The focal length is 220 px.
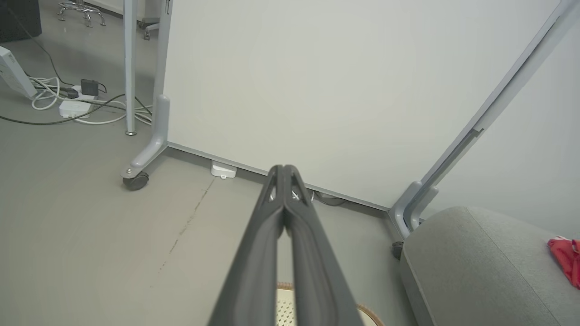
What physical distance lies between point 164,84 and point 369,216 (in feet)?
3.06

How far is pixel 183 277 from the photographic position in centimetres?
51.5

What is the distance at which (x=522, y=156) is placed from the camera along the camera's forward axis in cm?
76.7

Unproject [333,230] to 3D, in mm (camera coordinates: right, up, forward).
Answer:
(160, -275, 820)

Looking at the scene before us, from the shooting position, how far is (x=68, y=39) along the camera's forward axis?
5.008ft

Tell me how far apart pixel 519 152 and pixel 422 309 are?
66.6 cm

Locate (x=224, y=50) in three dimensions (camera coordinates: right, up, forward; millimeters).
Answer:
(-187, 303, 626)

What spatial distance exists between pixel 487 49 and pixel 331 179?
61.4 cm

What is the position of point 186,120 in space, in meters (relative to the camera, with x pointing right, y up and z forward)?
(-0.350, 0.121, 0.742)

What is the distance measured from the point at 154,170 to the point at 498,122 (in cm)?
117.3

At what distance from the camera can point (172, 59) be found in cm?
64.3

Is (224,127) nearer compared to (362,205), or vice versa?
(224,127)

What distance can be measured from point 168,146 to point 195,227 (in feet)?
1.10

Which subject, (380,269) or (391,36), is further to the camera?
(380,269)

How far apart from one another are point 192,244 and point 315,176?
1.542 feet

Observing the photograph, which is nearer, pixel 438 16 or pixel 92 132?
pixel 438 16

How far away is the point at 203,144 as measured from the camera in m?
0.79

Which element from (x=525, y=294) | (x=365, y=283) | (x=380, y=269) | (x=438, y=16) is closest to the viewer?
(x=525, y=294)

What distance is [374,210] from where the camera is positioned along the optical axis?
1.01 meters

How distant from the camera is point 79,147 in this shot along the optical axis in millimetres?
715

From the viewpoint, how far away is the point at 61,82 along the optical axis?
36.03 inches

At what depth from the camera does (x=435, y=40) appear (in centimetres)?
59.4

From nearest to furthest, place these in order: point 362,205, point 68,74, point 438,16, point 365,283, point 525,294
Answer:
1. point 525,294
2. point 438,16
3. point 365,283
4. point 362,205
5. point 68,74
